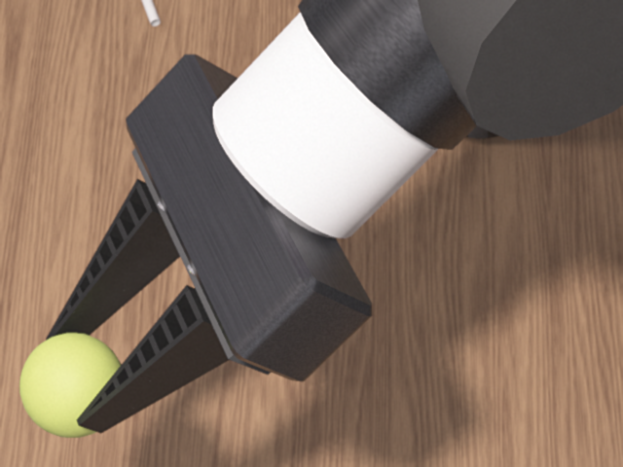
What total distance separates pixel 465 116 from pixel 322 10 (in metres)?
0.060

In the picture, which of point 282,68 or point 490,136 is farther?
point 490,136

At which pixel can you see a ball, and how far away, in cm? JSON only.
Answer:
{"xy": [65, 381], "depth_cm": 65.0}

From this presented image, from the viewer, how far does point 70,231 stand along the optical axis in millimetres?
992

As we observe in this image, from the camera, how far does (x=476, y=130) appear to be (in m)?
0.999

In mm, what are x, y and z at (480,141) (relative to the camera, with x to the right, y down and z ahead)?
(97, -53, 1011)

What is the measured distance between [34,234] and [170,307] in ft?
1.247

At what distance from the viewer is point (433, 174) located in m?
1.000

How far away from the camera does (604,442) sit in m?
0.905

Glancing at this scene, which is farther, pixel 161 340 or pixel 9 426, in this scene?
pixel 9 426

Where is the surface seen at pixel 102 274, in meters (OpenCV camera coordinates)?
(-0.079, 0.016, 0.664)

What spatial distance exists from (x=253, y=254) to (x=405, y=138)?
0.065 meters

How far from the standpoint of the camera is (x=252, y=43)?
3.473ft

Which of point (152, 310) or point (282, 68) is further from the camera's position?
point (152, 310)

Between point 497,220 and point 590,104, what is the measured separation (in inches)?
15.11

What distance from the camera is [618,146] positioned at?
1.004m

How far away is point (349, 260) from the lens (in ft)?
3.190

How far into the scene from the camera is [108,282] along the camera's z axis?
66.8 centimetres
